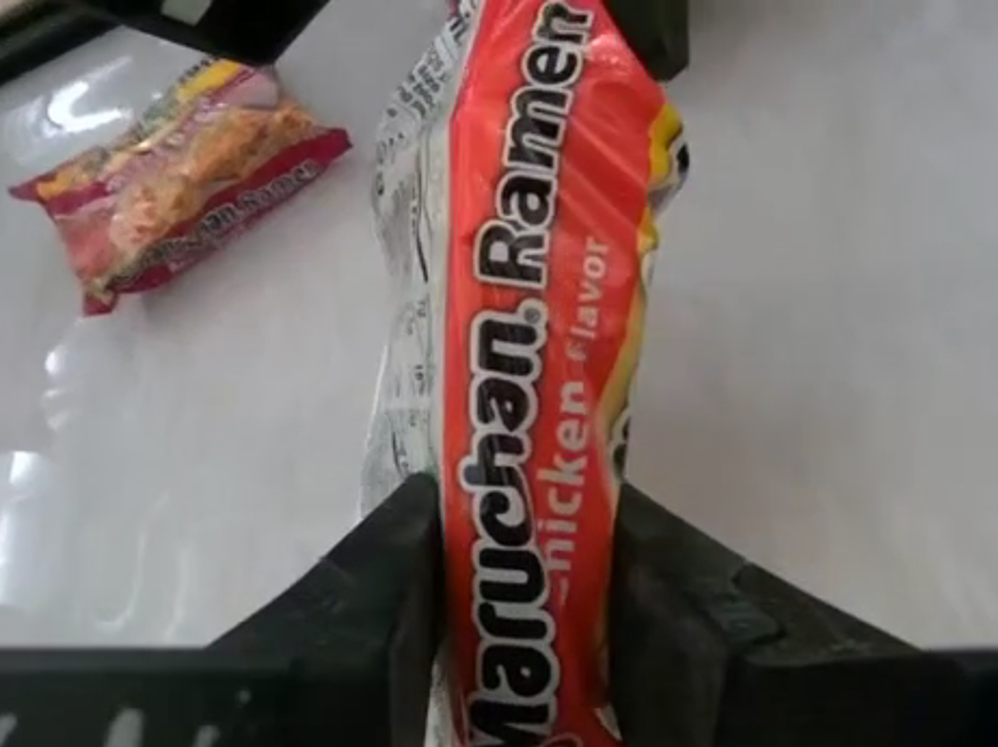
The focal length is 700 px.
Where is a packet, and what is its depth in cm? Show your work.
Pixel: (150, 201)
Endpoints: (68, 250), (292, 99)
Size in pixels = sqrt((292 - 68)^2 + (250 - 99)^2) = 270 px
Physical size ≈ 11.6 cm
Distance from the camera = focal length * physical size / size in pixels = 700 * 11.6 / 270 = 30.1 cm
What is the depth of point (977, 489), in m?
0.158
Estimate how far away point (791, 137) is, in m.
0.228
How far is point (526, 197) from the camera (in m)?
0.083
